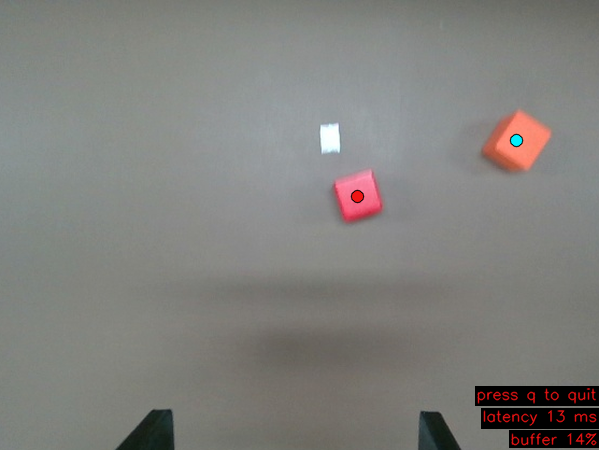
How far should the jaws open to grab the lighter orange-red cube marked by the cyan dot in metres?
0.061 m
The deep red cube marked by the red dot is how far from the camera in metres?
0.504 m
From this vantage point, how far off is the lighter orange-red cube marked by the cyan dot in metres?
0.489 m
